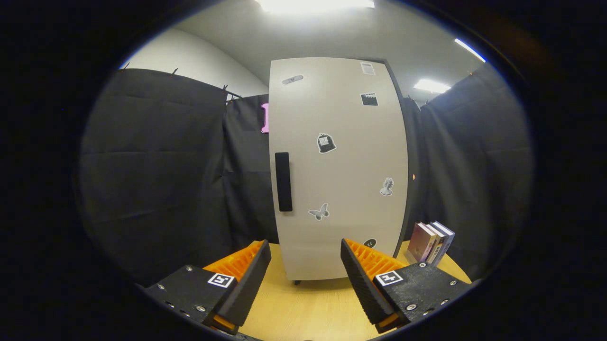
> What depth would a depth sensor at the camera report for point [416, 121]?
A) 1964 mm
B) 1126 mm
B) 1126 mm
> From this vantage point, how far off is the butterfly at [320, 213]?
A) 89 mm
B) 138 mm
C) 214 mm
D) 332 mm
D) 332 mm
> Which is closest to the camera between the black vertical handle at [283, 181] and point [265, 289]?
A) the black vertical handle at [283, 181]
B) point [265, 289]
A) the black vertical handle at [283, 181]
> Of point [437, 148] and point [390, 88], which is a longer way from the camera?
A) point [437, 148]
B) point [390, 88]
A) point [437, 148]
